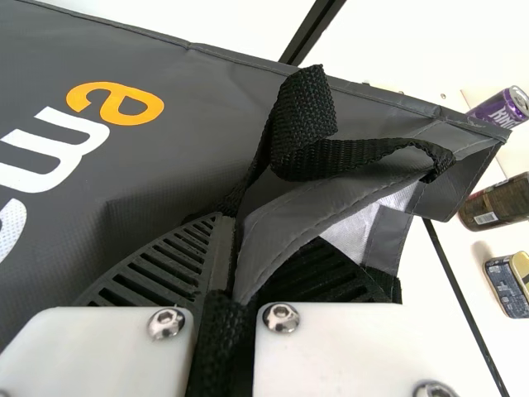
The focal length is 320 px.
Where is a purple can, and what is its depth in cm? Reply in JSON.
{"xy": [506, 109], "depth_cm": 46.1}
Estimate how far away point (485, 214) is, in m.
0.505
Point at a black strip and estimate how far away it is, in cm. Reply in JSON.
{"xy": [302, 37], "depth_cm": 41.2}
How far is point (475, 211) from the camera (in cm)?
51.7
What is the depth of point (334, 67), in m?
0.496
